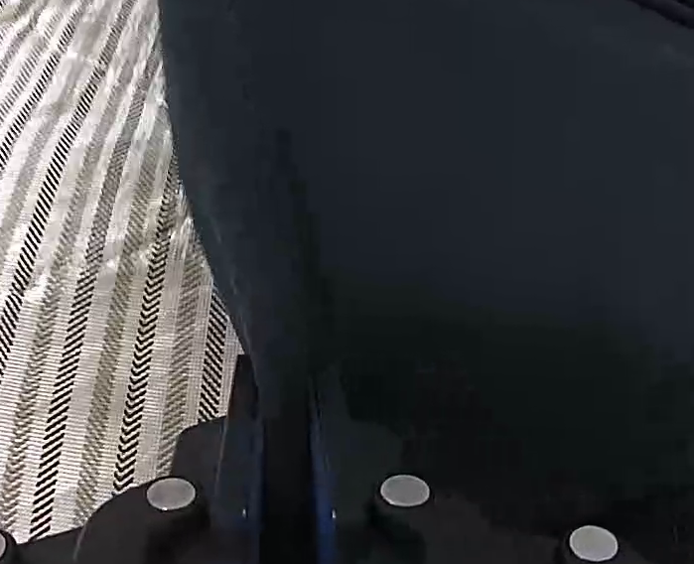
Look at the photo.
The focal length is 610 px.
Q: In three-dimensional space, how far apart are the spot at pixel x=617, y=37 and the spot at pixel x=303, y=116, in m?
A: I get 0.152 m.
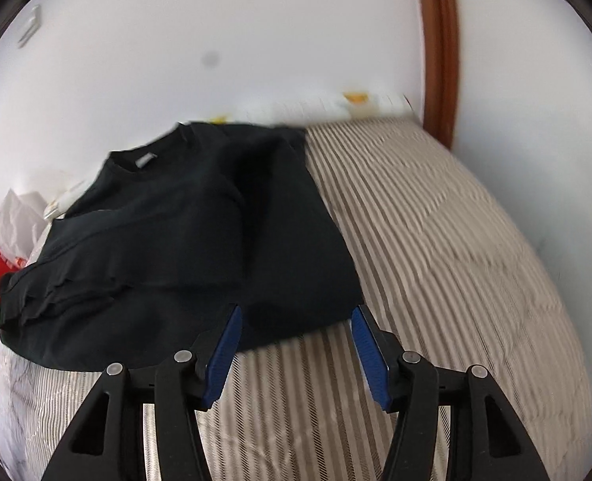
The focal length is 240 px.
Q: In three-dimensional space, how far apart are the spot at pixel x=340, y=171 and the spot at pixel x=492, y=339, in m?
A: I get 0.231 m.
